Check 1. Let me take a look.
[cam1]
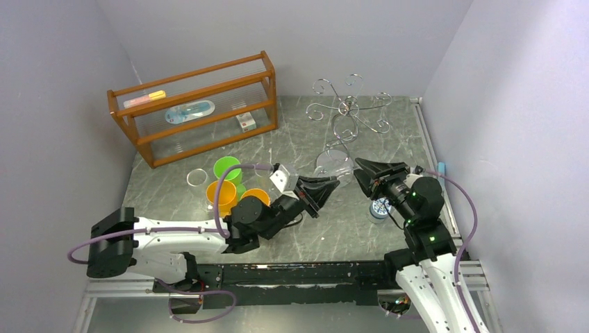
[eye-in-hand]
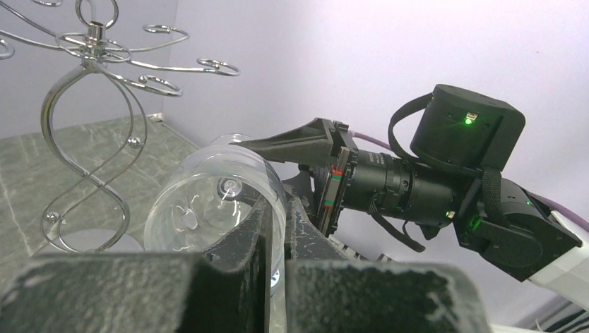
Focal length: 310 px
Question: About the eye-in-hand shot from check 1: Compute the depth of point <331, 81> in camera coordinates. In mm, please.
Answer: 611 mm

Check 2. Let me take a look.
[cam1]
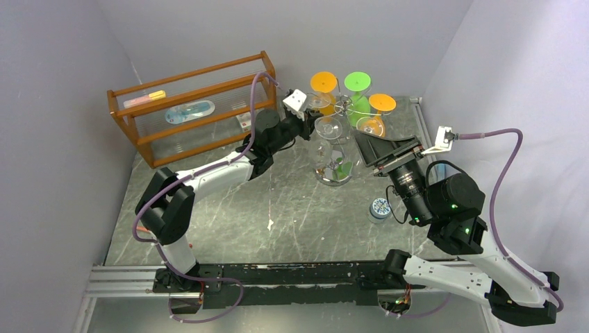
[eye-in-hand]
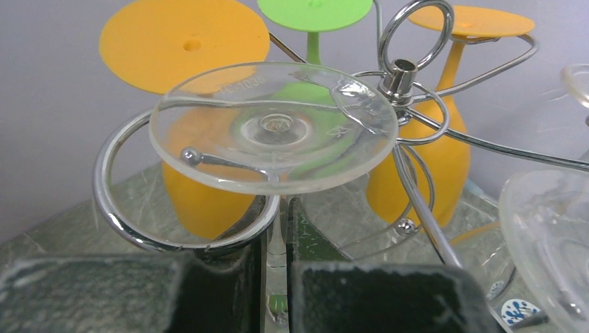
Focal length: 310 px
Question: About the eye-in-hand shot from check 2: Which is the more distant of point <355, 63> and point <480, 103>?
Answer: point <355, 63>

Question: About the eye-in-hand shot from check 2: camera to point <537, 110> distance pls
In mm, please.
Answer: 473 mm

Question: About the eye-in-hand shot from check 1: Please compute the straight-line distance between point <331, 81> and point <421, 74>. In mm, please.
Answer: 168 mm

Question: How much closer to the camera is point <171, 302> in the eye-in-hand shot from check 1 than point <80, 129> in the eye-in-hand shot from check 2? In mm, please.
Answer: 384 mm

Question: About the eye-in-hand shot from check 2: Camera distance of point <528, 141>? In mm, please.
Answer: 500 mm

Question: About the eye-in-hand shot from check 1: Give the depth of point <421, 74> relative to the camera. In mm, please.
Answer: 530 mm

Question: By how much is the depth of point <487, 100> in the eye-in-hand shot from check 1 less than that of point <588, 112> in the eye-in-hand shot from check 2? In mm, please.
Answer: 207 mm

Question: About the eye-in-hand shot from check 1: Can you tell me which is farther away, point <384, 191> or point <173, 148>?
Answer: point <173, 148>

